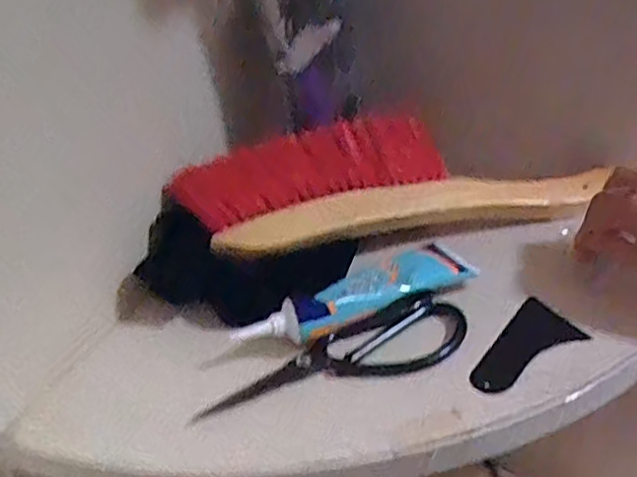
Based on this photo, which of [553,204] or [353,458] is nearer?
[353,458]

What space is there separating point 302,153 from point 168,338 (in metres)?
0.183

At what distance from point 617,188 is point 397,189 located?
163mm

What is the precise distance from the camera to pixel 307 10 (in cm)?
52.7

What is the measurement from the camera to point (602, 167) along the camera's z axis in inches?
21.67

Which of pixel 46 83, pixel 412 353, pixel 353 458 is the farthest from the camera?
pixel 46 83

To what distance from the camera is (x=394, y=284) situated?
47.5 cm

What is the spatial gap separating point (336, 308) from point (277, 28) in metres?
0.245

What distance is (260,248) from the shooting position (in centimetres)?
50.8

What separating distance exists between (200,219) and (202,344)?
0.326ft

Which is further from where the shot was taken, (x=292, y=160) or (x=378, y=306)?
(x=292, y=160)

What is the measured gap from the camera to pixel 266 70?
55.7 cm

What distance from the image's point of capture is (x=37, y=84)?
0.505 meters

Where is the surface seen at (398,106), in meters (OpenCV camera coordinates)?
(0.078, -0.128, 0.640)

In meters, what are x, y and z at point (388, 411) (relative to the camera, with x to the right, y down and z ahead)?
(0.042, 0.105, 0.399)

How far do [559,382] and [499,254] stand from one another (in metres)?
0.156

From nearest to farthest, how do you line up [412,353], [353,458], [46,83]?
[353,458]
[412,353]
[46,83]

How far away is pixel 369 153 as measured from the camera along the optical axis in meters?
0.547

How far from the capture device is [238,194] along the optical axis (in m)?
0.517

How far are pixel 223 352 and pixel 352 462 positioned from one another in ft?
0.429

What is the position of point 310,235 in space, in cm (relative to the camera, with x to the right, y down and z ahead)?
(-0.7, -0.3, 51.8)

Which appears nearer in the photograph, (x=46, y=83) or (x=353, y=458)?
(x=353, y=458)

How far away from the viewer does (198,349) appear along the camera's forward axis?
0.468 meters
